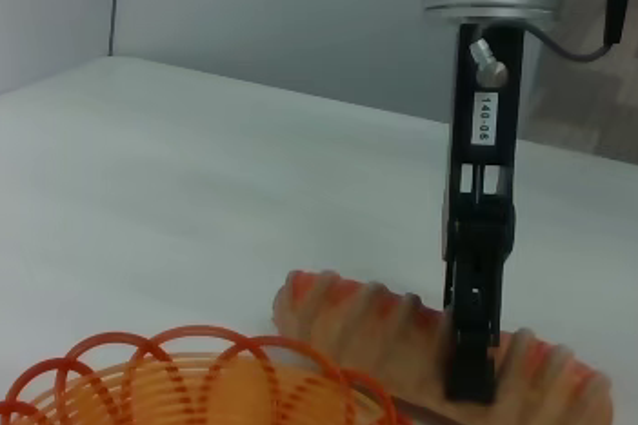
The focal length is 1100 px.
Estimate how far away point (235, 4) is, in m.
0.856
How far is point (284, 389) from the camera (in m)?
0.385
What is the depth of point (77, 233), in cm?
56.6
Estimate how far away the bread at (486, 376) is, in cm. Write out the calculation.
Actual size ≈ 13.4 cm
Endpoints: (274, 310), (612, 416)
Size in the image = √((612 − 274)² + (416 − 310)²) = 354 px
Distance from the camera = focal length × actual size ÷ size in the image = 1100 × 13.4 ÷ 354 = 41.6 cm
